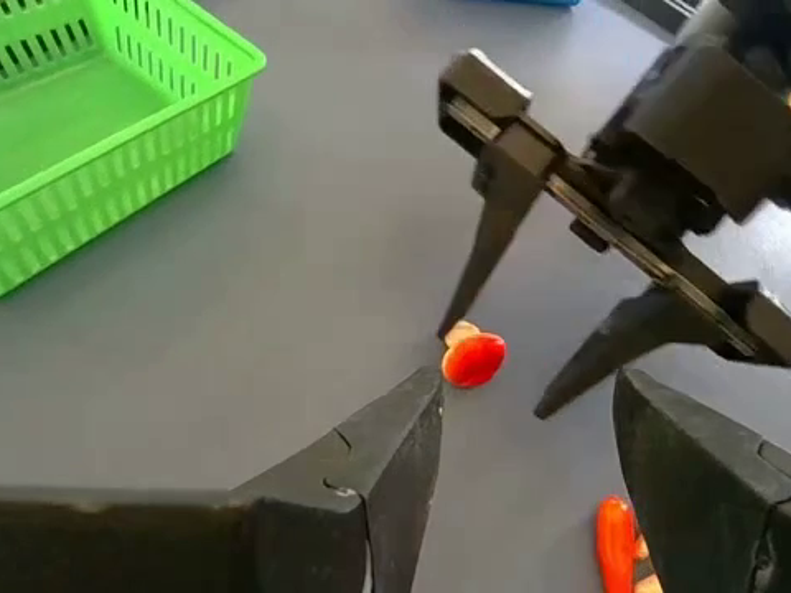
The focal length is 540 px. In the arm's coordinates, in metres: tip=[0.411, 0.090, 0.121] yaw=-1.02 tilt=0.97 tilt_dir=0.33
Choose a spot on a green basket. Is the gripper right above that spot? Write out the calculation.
Green basket: pixel (93, 88)
Going straight down, the gripper lands at: (399, 517)
Error right in the picture ≈ -0.170 m
Error up in the picture ≈ 0.188 m
Picture right, in the arm's axes = (cos(yaw), sin(yaw)) = (cos(-1.02), sin(-1.02)) = (0.523, -0.852)
Picture up, in the arm's axes = (-sin(yaw), cos(yaw)) = (0.852, 0.523)
Move = error right · picture right + error up · picture up = -0.170 · (0.523, -0.852) + 0.188 · (0.852, 0.523) = (0.071, 0.243) m
Target = tip + move = (0.411, 0.090) + (0.071, 0.243) = (0.482, 0.333) m
Distance to move = √(0.071² + 0.243²) = 0.253 m
Lined up (within 0.02 m)? 0.253 ≥ 0.02, so no
